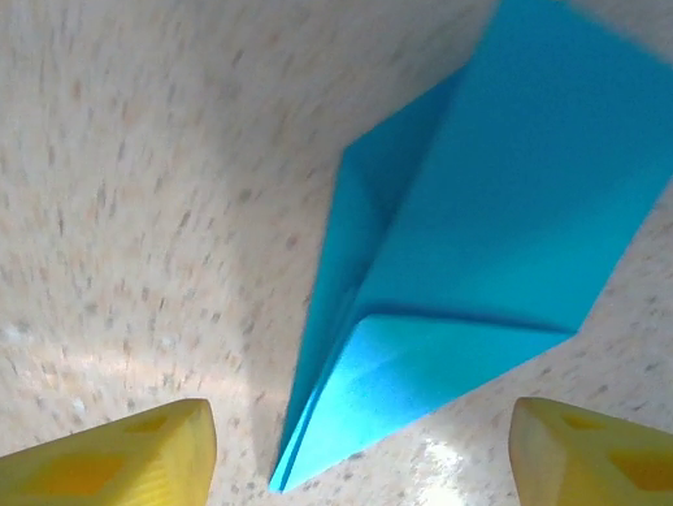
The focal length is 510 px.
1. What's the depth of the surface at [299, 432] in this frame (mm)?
Somewhere near 194 mm.
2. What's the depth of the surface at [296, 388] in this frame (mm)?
Somewhere near 198 mm.
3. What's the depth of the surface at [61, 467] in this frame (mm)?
Somewhere near 74 mm.
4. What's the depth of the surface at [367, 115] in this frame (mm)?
Somewhere near 183 mm.
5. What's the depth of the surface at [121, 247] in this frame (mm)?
Somewhere near 188 mm.
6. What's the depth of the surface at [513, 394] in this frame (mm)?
Somewhere near 202 mm.
